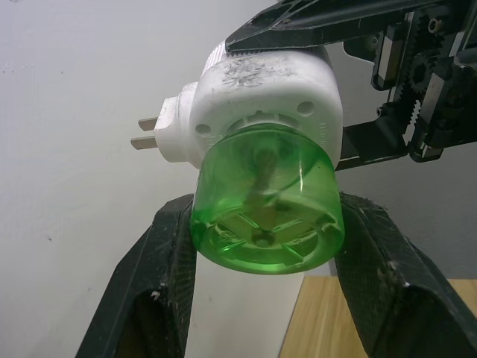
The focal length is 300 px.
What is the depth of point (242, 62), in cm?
8.6
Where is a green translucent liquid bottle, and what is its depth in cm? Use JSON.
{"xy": [267, 216], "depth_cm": 7.3}
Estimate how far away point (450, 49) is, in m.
0.104
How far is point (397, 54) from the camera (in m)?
0.115
